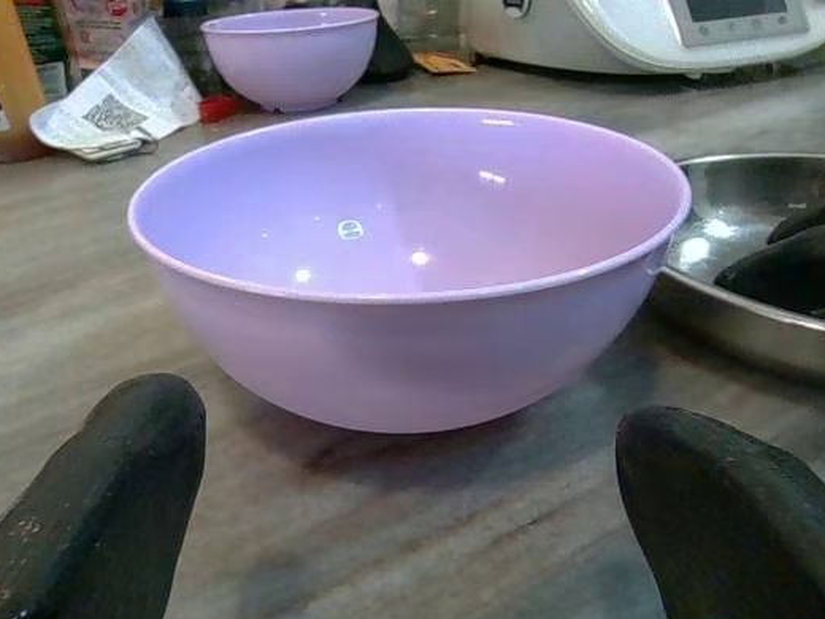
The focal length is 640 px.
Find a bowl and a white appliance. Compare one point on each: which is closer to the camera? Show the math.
Bowl: at (410, 270), depth ~ 22.7 cm
White appliance: at (581, 35), depth ~ 48.8 cm
Comparison: 22.7 < 48.8
Closer: bowl
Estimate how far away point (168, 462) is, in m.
0.084
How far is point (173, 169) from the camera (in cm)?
18.6
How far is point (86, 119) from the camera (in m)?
0.457
